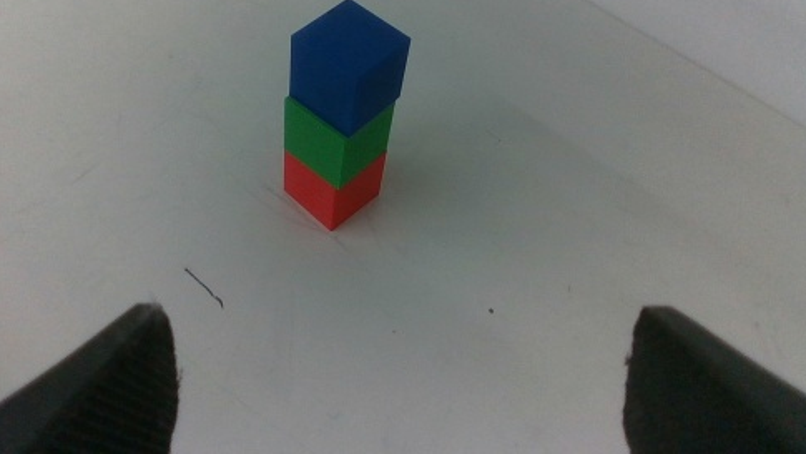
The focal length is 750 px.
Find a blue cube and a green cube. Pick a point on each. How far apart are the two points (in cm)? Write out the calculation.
Blue cube: at (349, 49), depth ≈ 41.6 cm
Green cube: at (334, 153), depth ≈ 46.5 cm
Difference across the image ≈ 5.9 cm
Depth difference = 46.5 − 41.6 = 4.9 cm
Straight-line distance = √(difference across the image² + depth difference²) = √(5.9² + 4.9²) = 7.7 cm
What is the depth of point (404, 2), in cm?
67.2
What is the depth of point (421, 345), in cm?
48.1
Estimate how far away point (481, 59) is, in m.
0.64
